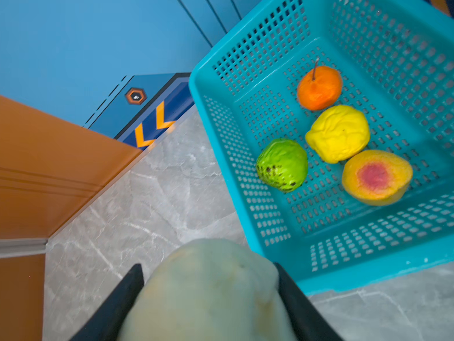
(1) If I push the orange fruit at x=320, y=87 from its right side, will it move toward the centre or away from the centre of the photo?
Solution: toward the centre
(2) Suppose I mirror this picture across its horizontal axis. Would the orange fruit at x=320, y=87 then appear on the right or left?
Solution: right
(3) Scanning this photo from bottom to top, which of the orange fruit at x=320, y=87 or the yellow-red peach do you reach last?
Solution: the orange fruit
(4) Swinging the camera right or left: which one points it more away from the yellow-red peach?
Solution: left
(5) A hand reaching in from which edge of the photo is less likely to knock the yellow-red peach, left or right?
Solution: left
